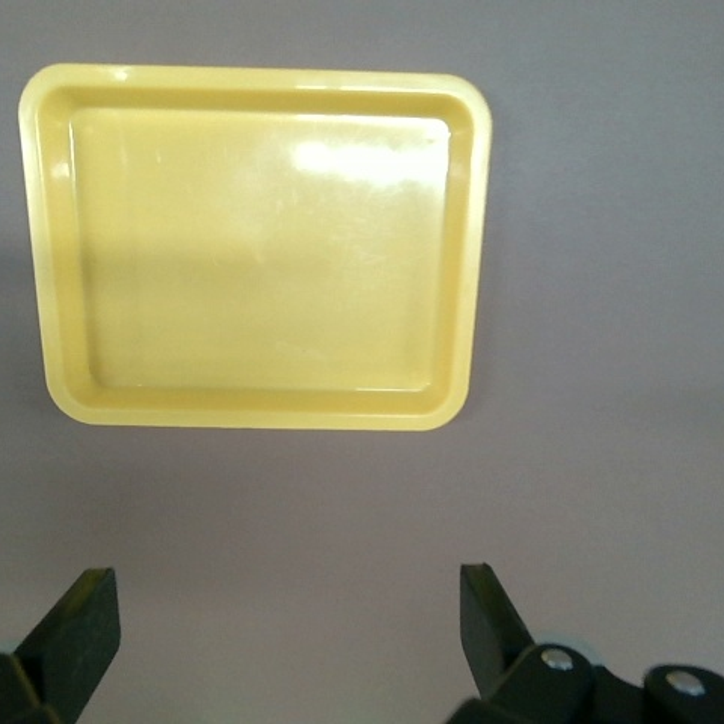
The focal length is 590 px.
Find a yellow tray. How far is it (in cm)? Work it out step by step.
Location: (258, 237)
Opposite edges: (32, 243), (478, 253)
Size in the image = √((478 - 32)² + (253 - 243)²) = 446 px
Physical size ≈ 33.0 cm
Distance = focal length × physical size / size in the image = 590 × 33.0 / 446 = 43.7 cm
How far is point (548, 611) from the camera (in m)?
0.546
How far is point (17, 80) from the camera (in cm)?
42.5
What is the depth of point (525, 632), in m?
0.115
